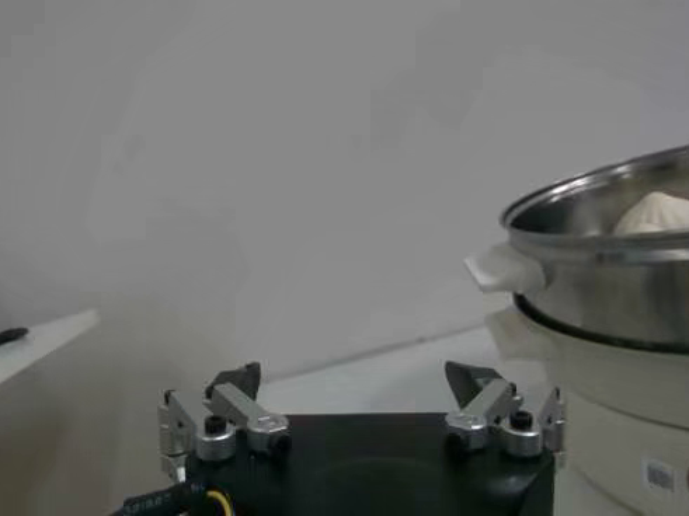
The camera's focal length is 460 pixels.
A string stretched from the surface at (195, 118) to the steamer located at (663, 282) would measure 23.8 inches.
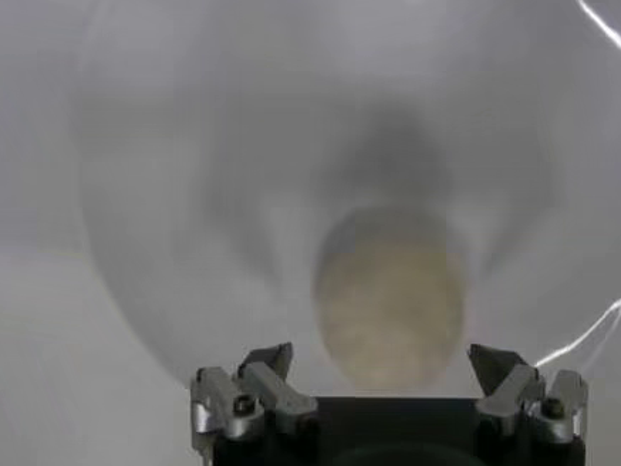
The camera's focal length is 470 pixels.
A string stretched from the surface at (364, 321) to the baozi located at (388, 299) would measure 0.7 inches.
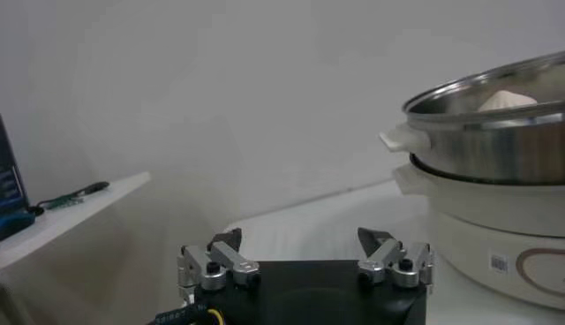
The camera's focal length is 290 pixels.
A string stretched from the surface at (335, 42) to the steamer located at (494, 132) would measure 18.3 inches.
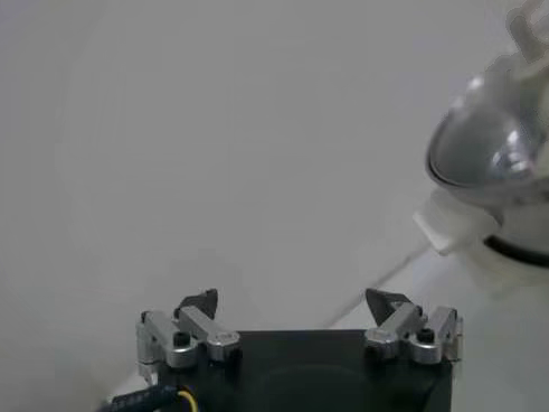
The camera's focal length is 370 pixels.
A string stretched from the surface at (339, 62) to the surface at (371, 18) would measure 3.0 inches.
